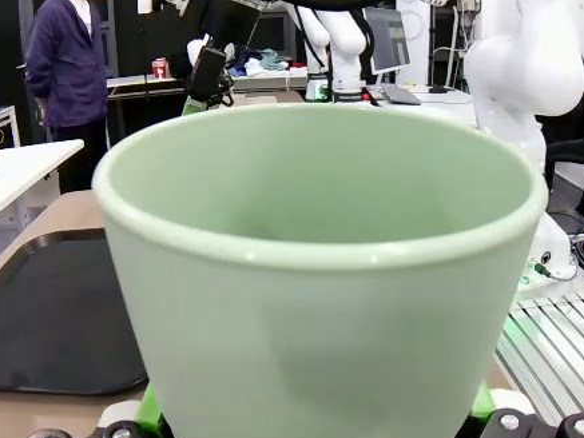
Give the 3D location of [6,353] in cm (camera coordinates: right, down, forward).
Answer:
(-28.7, 13.3, 41.3)

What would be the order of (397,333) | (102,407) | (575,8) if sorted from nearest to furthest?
(397,333), (102,407), (575,8)

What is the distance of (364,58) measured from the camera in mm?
1862

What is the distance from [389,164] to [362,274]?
2.77 inches

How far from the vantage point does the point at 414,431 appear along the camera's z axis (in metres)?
0.077

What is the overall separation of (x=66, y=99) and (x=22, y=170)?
1112mm

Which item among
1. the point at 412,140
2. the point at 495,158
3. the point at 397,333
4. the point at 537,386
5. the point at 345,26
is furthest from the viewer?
the point at 345,26

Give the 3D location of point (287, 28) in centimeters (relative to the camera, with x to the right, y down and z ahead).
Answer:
(-5.0, -183.5, 442.4)

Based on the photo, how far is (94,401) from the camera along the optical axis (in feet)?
1.189

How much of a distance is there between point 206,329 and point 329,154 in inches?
2.88

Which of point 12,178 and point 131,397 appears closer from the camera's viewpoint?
point 131,397

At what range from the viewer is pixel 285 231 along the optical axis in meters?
0.135

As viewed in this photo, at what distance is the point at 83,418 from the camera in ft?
1.128

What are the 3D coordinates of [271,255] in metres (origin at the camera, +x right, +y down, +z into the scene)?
(-0.002, 0.004, 0.058)

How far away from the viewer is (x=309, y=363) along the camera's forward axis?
0.065 metres

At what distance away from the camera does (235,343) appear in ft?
0.214

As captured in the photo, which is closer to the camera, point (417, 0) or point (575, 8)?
point (575, 8)

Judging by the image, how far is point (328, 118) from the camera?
0.124 metres

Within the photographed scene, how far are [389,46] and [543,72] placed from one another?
2.331m

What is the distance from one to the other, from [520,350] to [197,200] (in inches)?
24.77

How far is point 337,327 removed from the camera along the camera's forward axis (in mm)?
61

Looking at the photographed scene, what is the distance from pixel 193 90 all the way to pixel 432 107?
68.57 inches

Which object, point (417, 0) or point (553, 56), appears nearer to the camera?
point (553, 56)
